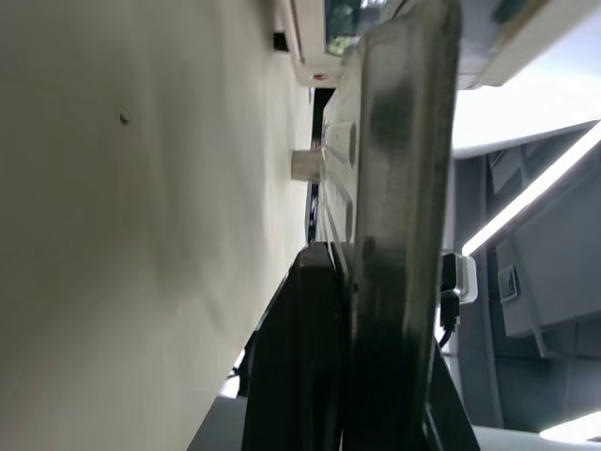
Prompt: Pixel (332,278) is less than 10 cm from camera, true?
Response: Yes.

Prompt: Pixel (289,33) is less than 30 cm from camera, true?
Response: Yes.

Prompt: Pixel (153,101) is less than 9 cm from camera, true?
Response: No.

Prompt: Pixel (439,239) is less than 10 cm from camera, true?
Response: Yes.

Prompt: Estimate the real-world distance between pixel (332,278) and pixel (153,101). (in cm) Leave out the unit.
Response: 8.5

